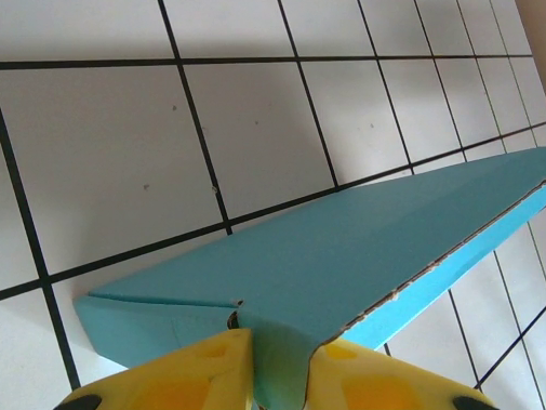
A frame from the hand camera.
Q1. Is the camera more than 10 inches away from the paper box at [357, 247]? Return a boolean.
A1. False

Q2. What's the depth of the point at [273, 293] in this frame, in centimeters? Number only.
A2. 10.9

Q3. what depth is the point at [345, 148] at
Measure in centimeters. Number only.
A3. 32.7

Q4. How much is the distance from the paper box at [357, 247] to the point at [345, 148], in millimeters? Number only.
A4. 201

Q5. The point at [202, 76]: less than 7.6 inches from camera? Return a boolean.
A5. False

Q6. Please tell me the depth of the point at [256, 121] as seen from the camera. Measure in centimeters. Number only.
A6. 27.8

